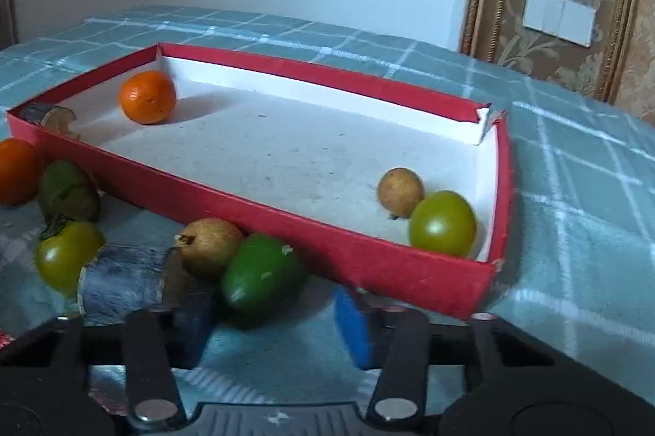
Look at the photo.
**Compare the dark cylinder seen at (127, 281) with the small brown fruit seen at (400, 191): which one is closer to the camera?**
The dark cylinder, it seems.

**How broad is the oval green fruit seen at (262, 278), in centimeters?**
Around 3.4 centimeters across.

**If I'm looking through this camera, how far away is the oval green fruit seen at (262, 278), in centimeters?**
14.1 centimeters or so.

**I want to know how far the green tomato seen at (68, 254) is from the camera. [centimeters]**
Looks like 14.8 centimeters.

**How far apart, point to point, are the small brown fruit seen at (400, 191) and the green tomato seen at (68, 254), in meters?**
About 0.162 meters, straight-line.

